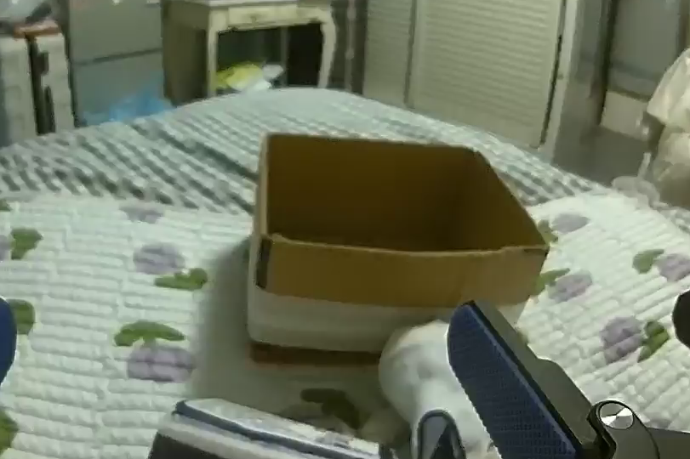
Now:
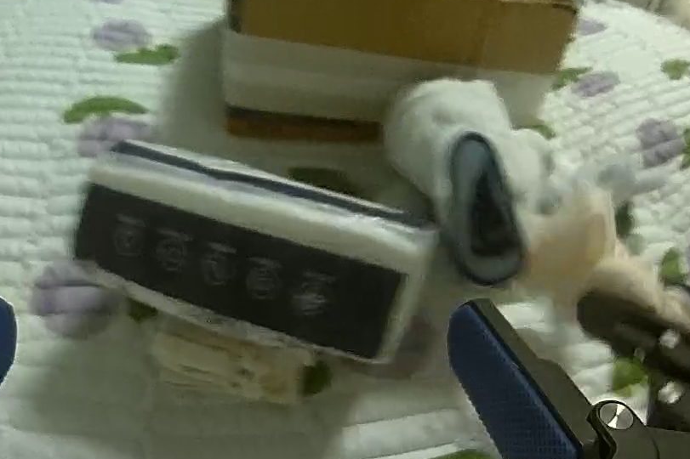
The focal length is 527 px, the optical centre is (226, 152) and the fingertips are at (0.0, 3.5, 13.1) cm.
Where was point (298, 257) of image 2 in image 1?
out of view
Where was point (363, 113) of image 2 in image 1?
[364, 347]
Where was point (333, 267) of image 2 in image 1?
out of view
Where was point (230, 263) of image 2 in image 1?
out of view
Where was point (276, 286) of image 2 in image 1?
out of view
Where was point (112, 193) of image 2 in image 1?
[176, 443]
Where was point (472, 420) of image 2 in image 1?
out of view
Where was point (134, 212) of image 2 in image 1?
[194, 458]
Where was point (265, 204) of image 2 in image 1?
[285, 458]
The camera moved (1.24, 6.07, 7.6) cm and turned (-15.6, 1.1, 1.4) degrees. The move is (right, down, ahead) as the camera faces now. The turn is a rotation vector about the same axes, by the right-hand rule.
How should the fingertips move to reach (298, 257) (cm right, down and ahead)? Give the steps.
In image 1: out of view, so can't triangulate
Depth ≈ 15.5 cm
Right of the camera = (x - centre x) × depth / focal length = (298 - 226) × 15.5 / 527 = 2.1 cm
Down from the camera = (y - centre y) × depth / focal length = (257 - 152) × 15.5 / 527 = 3.1 cm
From the fingertips = (right, down, depth) - fingertips = (2.1, 3.1, 15.5) - (0.0, 3.5, 13.1) = (2.1, -0.4, 2.4) cm
Between the fingers? no
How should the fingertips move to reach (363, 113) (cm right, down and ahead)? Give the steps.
In image 1: (364, 347)
Lens distortion: too large to triangulate
Depth ≈ 30.2 cm
Right of the camera ≈ 8.1 cm
Down from the camera ≈ -2.3 cm
From the fingertips = (right, down, depth) - fingertips = (8.1, -2.3, 30.2) - (0.0, 3.5, 13.1) = (8.1, -5.8, 17.1) cm
Between the fingers? no
